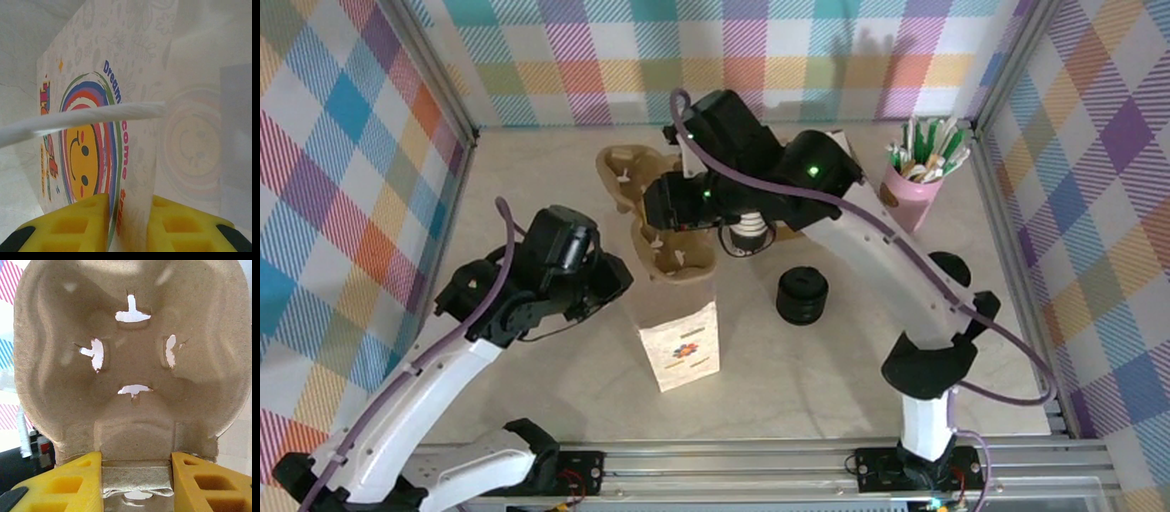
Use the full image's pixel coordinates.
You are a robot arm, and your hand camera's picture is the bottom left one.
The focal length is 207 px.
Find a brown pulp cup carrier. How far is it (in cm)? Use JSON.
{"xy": [132, 354], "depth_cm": 13.2}
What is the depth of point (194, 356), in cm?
10.7
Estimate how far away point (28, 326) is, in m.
0.092
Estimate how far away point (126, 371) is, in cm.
13.1
